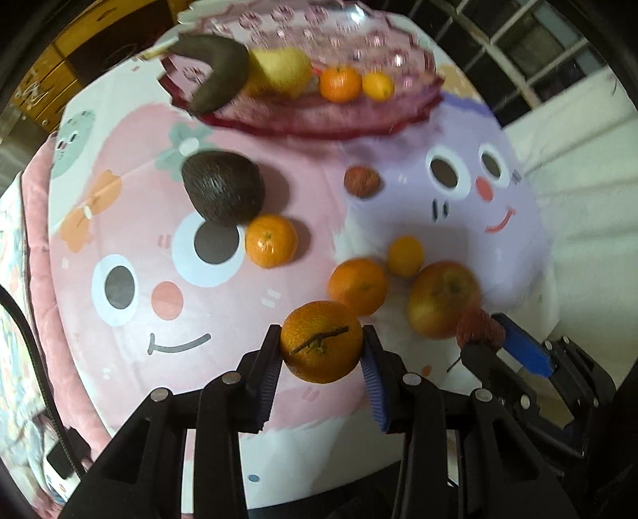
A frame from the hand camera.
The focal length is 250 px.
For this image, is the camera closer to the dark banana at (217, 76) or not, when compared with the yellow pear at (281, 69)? yes
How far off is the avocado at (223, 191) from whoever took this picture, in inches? 6.0
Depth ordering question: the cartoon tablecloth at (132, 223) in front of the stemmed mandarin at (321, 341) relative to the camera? no
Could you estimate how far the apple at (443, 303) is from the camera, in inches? 6.5
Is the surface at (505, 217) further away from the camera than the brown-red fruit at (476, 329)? yes
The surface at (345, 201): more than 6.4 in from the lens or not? yes
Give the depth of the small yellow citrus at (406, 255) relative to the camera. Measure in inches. 7.5
